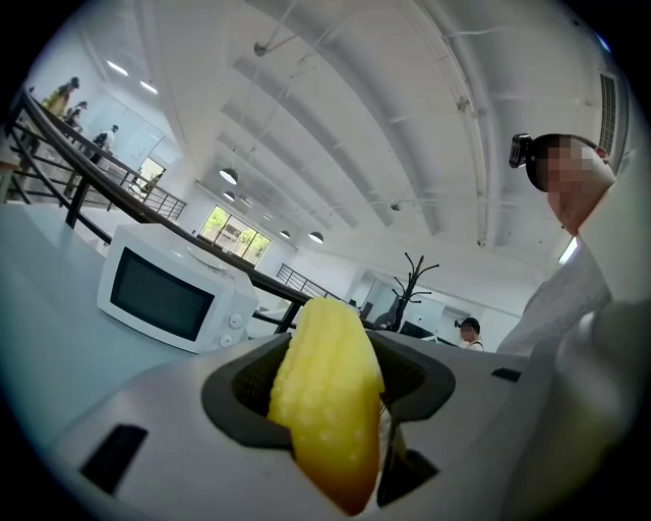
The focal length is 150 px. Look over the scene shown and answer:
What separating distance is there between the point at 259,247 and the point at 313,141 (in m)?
5.281

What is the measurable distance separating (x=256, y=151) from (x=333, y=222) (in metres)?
3.638

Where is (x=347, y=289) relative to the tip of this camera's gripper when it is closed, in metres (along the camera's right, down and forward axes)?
(0.638, 0.941, 4.911)

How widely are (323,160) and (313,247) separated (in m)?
3.928

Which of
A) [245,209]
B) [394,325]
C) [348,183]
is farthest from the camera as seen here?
[245,209]

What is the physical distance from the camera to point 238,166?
4.714 m

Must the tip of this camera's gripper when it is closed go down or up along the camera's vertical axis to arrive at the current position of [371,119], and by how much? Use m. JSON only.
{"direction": "up", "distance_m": 2.075}

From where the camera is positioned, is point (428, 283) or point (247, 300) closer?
point (247, 300)

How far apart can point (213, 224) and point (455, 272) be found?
8.501 meters

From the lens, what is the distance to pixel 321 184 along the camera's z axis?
446.7cm

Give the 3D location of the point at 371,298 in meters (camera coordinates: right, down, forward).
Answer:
(1.661, 1.484, 5.618)

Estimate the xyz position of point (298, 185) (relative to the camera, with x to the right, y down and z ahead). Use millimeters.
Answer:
(-969, -2448, 4775)

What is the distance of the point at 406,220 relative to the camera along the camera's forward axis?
3.886 m

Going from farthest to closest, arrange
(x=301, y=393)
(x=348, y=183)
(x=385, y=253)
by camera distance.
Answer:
(x=385, y=253)
(x=348, y=183)
(x=301, y=393)

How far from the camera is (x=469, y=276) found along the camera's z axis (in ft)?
9.133

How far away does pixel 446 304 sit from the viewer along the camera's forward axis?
13.174 ft

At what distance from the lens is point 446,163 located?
1861 millimetres

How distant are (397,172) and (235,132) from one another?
14.669ft

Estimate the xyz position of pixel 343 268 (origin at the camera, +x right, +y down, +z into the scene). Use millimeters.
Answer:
(555, 310, 5491)

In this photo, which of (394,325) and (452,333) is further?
(452,333)

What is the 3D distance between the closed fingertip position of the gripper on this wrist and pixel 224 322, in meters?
0.420

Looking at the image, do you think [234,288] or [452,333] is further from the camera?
[452,333]

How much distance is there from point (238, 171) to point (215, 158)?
1.078 meters

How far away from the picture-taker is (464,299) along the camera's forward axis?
8.913 feet

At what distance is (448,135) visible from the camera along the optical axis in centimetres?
146.3

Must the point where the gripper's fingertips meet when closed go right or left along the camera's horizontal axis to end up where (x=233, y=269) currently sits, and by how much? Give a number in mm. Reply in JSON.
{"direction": "left", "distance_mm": 394}

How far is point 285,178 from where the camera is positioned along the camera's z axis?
4724 mm
